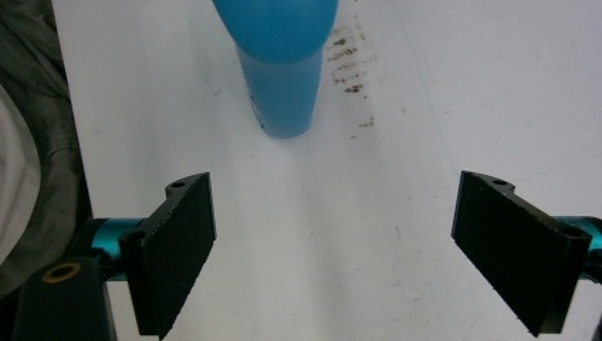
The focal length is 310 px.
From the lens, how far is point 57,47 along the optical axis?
314 millimetres

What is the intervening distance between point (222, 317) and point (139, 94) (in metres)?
0.199

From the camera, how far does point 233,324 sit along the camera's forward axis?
24.0 cm

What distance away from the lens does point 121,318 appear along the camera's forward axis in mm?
240

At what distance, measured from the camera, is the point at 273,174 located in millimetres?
258

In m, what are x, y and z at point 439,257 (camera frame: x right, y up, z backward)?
(0.115, -0.071, -0.253)

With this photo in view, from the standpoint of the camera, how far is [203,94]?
266 millimetres

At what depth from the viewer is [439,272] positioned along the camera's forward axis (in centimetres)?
25.1

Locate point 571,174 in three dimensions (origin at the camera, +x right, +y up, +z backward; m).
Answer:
(0.237, -0.002, -0.266)

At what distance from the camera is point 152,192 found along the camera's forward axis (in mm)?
254

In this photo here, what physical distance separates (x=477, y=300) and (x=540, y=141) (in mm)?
149

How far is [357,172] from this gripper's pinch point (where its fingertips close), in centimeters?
15.3

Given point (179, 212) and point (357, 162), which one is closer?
point (179, 212)

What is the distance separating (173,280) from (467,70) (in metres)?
0.296

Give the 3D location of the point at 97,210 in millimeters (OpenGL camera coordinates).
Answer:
(-166, -33, -251)

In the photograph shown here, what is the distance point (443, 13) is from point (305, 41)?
0.768ft

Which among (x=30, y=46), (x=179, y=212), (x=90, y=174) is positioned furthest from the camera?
(x=30, y=46)

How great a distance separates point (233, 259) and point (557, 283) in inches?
8.55

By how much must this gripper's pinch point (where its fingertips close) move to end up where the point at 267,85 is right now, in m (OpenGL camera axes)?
(-0.025, 0.051, -0.042)

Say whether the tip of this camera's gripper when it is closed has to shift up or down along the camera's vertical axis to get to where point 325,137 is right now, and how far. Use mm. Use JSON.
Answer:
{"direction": "up", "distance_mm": 37}

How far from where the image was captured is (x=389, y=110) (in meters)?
0.269

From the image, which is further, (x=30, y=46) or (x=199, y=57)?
(x=30, y=46)

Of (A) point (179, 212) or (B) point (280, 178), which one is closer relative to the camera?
(A) point (179, 212)

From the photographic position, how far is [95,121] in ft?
0.860

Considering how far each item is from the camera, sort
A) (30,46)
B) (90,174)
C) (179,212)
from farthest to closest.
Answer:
(30,46), (90,174), (179,212)

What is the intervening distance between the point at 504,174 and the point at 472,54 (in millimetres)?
111

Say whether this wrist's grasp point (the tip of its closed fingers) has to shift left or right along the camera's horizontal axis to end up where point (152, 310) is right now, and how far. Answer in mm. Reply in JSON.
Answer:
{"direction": "left", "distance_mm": 41}
